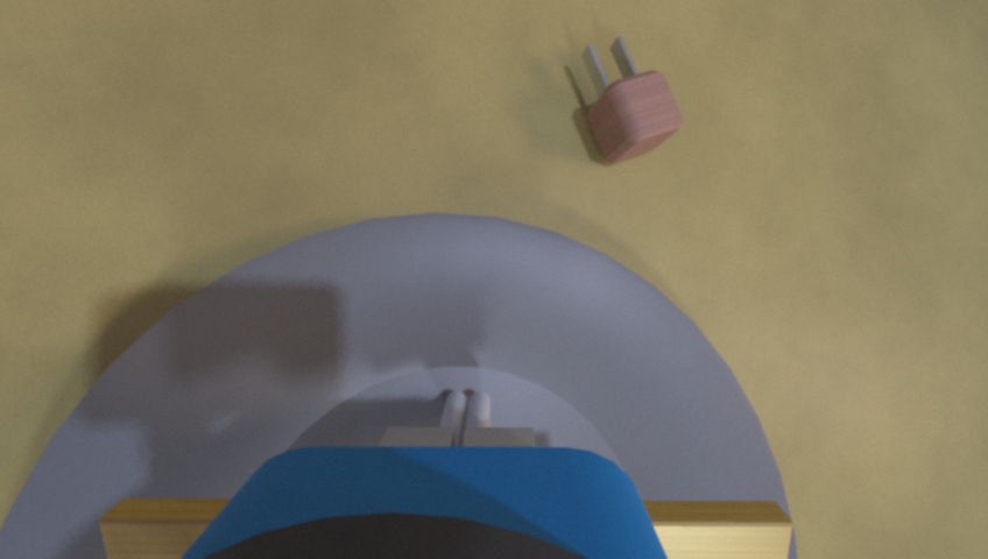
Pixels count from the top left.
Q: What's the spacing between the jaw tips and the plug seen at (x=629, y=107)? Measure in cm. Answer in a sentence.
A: I estimate 10.9 centimetres.
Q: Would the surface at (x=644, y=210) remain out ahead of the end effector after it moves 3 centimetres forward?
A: yes
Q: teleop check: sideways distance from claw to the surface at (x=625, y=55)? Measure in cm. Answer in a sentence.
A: It's 5.4 centimetres right.
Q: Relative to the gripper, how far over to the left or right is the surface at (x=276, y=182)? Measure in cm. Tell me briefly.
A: 6.2 centimetres left.
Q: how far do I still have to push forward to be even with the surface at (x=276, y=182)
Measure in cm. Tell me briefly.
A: About 2.1 centimetres along the axis.
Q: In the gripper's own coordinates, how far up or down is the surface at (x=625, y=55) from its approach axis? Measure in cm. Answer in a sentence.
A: That's 11.1 centimetres up, gripper frame.
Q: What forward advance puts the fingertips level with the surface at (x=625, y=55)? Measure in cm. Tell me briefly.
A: About 5.1 centimetres.
